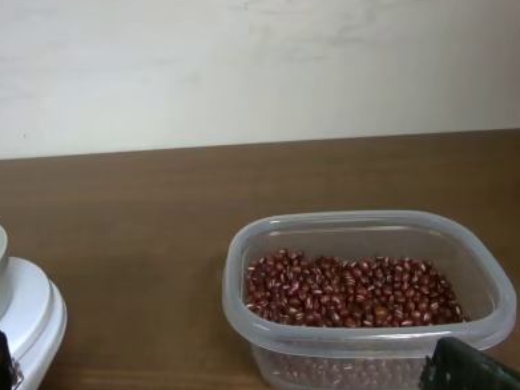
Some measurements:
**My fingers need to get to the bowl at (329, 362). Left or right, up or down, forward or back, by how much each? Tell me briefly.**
Travel 2.3 inches right, 4.4 inches down and 4.3 inches forward.

